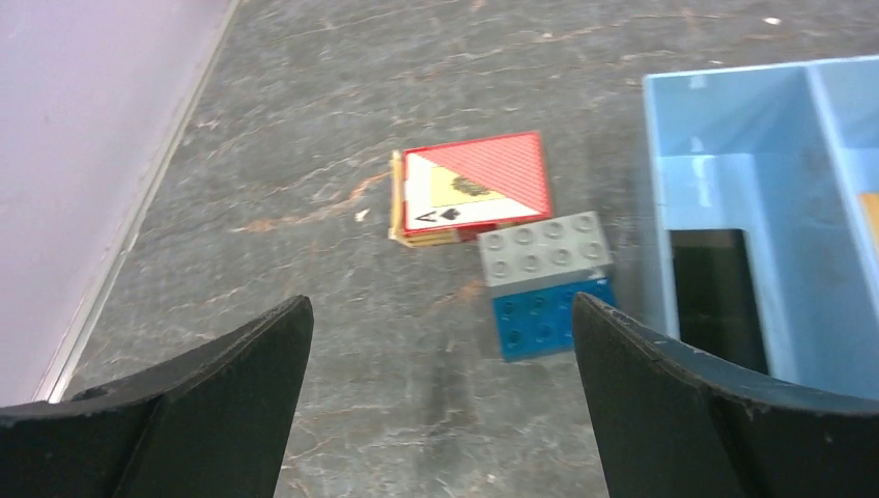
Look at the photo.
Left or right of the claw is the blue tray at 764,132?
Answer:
Right.
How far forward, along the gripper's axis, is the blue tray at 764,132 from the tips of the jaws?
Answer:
0.129 meters.
